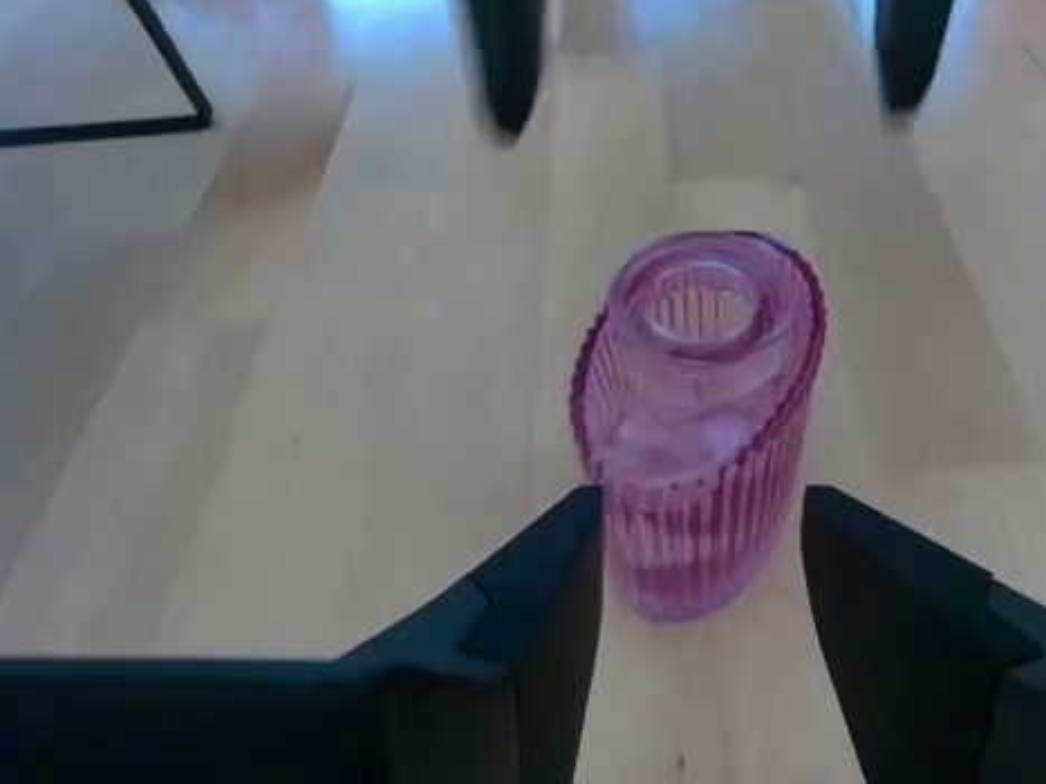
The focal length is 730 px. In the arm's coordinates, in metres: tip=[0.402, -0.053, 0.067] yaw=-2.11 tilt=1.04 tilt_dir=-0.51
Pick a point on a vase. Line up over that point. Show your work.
Vase: pixel (695, 428)
Spot straight below the gripper: (695, 677)
Error right in the image ≈ 0.001 m
Error up in the image ≈ 0.020 m
Image right, in the arm's axes = (cos(yaw), sin(yaw)) = (cos(-2.11), sin(-2.11)) = (-0.513, -0.858)
Image up, in the arm's axes = (-sin(yaw), cos(yaw)) = (0.858, -0.513)
Move = error right * image right + error up * image up = 0.001 * (-0.513, -0.858) + 0.020 * (0.858, -0.513) = (0.017, -0.011) m
Target = tip + move = (0.402, -0.053) + (0.017, -0.011) = (0.419, -0.064) m
Length of the move = sqrt(0.017^2 + (-0.011)^2) = 0.02025 m
Lined up to begin with (within 0.02 m)? 0.02025 >= 0.02, so no
